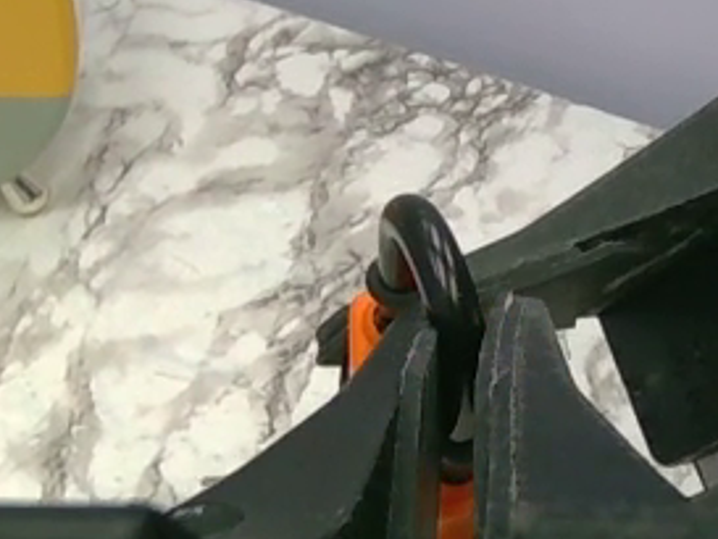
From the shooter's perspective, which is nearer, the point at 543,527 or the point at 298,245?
the point at 543,527

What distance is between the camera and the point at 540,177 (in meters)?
0.698

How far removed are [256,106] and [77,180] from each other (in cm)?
13.3

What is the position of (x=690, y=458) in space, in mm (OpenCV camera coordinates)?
(74, 43, 225)

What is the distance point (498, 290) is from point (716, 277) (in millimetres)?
56

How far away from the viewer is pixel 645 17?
75.3 centimetres

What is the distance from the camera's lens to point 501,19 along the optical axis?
2.635ft

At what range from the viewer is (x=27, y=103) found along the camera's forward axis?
56.4cm

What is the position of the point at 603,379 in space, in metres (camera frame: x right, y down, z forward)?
(0.139, 0.063, 0.578)

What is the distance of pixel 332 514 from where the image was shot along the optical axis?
3.01 inches

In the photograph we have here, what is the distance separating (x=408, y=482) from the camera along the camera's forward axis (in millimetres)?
85

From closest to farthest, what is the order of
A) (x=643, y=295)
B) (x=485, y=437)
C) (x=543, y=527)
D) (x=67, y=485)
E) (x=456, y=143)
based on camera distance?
(x=543, y=527) < (x=485, y=437) < (x=643, y=295) < (x=67, y=485) < (x=456, y=143)

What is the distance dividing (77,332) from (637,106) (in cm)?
46.5

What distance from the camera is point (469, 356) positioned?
125mm

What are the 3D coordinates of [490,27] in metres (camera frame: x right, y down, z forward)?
(0.105, -0.194, 0.812)

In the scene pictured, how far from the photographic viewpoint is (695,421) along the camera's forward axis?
222 mm

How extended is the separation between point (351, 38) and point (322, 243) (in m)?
0.234

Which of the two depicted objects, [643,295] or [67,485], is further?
[67,485]

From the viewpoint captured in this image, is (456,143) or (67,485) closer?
(67,485)

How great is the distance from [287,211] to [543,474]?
22.63 inches

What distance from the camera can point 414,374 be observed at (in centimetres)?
11.2

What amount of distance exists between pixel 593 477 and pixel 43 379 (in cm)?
50.1

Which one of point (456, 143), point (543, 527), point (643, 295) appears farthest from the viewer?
point (456, 143)
